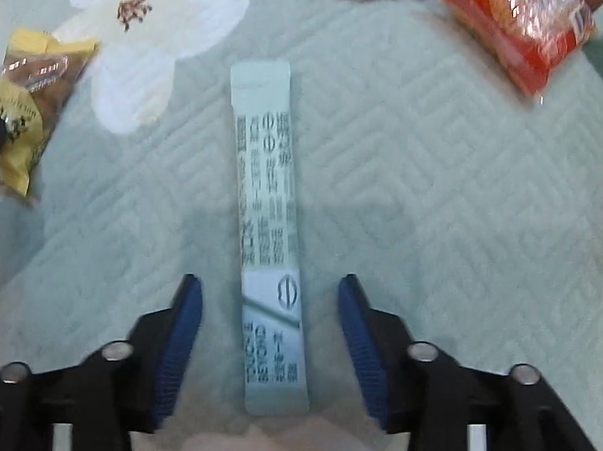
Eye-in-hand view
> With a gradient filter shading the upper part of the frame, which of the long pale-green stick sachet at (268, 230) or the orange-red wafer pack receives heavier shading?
the orange-red wafer pack
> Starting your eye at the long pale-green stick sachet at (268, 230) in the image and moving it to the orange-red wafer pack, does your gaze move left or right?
right
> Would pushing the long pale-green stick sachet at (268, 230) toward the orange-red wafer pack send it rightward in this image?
yes
